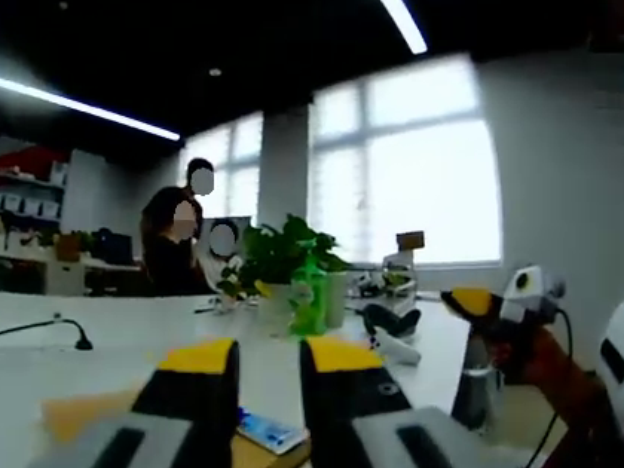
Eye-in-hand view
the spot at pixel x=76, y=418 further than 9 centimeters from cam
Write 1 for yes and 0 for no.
1

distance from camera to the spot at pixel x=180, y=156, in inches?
177 inches.

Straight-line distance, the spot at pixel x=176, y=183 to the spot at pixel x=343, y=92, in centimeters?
301 centimeters.

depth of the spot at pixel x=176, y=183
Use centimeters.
451 centimeters.

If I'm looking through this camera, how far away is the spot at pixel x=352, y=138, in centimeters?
283 centimeters.

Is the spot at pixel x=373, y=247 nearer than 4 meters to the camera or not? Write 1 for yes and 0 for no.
1

